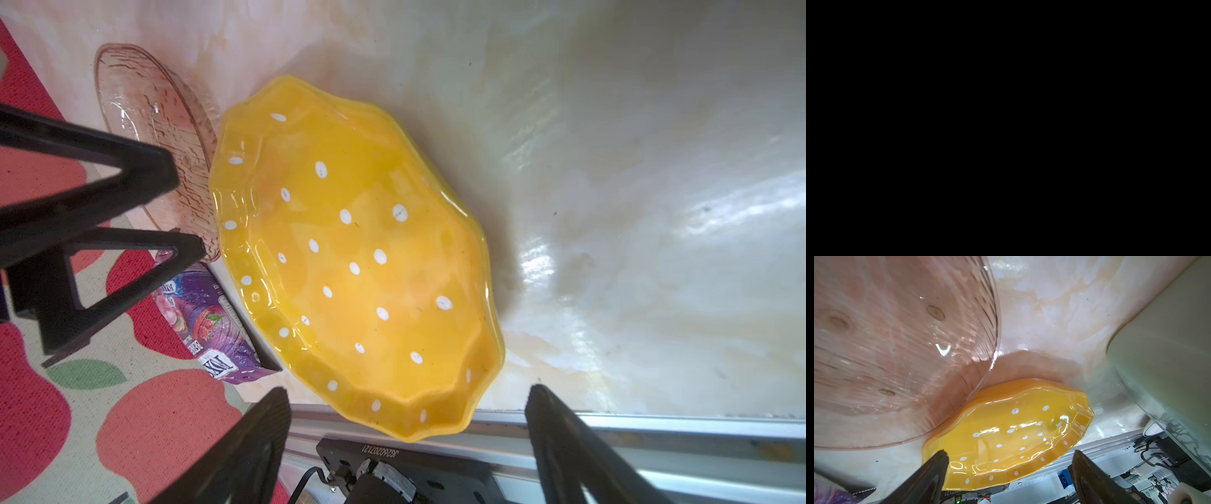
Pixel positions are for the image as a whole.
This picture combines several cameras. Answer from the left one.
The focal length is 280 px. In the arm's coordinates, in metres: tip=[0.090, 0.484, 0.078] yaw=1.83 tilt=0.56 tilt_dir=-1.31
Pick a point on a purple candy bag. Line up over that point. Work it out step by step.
Purple candy bag: at (209, 323)
Going straight down, the gripper lands at: (460, 312)
Gap right in the picture ≈ -0.234 m
Gap up in the picture ≈ -0.097 m
Picture right, in the arm's axes = (cos(yaw), sin(yaw)) = (cos(1.83), sin(1.83)) = (-0.256, 0.967)
Picture up, in the arm's axes = (-sin(yaw), cos(yaw)) = (-0.967, -0.256)
Move = gap right × picture right + gap up × picture up = -0.234 × (-0.256, 0.967) + (-0.097) × (-0.967, -0.256) = (0.154, -0.201) m
Target = tip + move = (0.090, 0.484) + (0.154, -0.201) = (0.244, 0.283) m
Length of the move = √(0.154² + (-0.201)²) = 0.253 m
Lined up before the move (within 0.02 m)? 0.253 ≥ 0.02, so no
